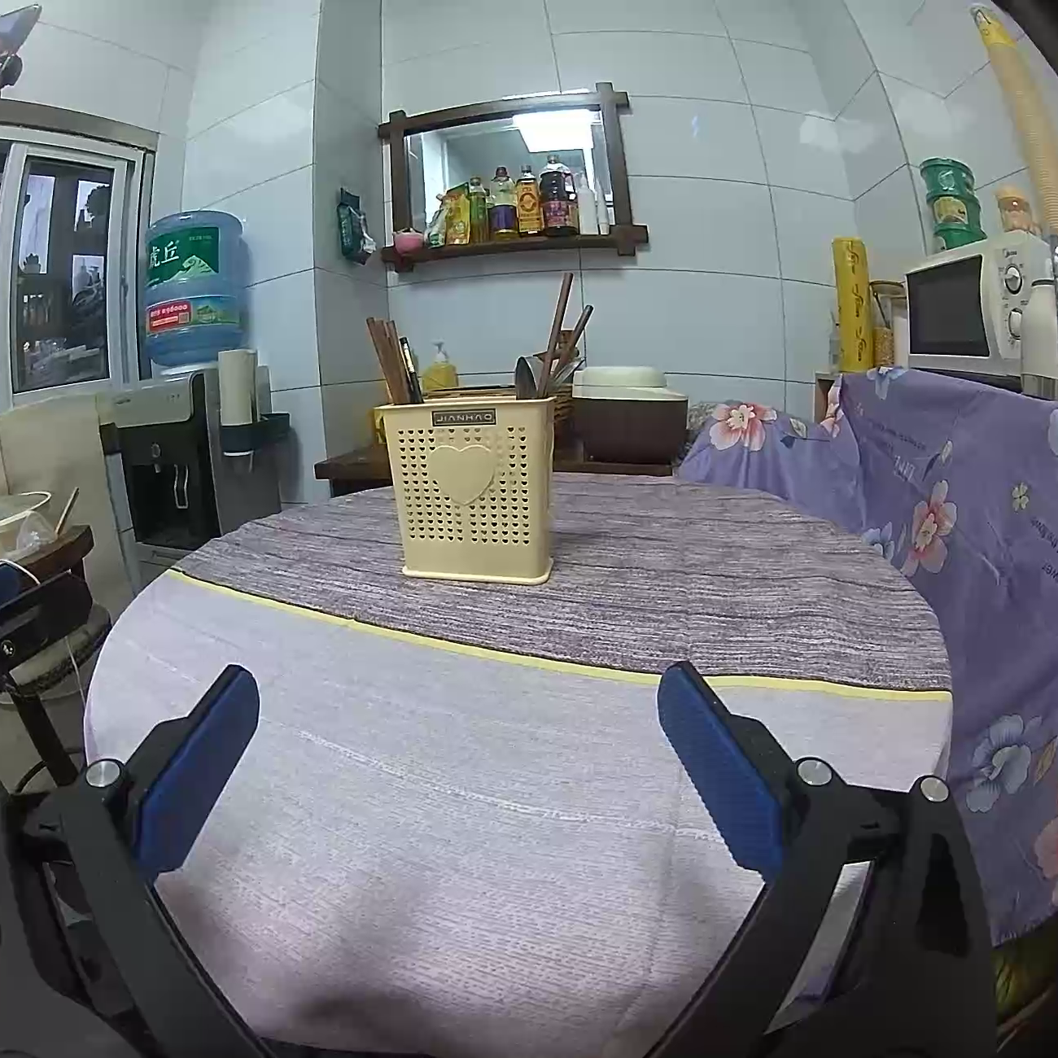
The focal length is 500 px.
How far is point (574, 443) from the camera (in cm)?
113.3
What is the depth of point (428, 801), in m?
0.200
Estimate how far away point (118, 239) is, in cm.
96.6
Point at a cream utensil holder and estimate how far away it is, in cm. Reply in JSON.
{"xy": [467, 461], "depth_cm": 40.3}
